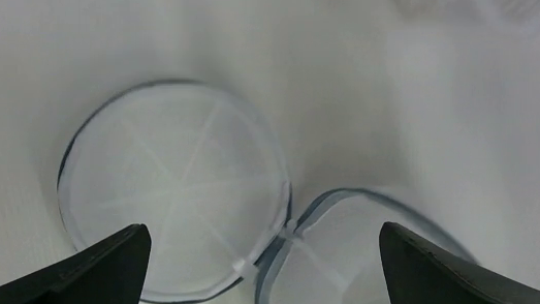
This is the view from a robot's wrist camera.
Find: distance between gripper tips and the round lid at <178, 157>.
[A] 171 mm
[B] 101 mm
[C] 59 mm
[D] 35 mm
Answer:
[A] 171 mm
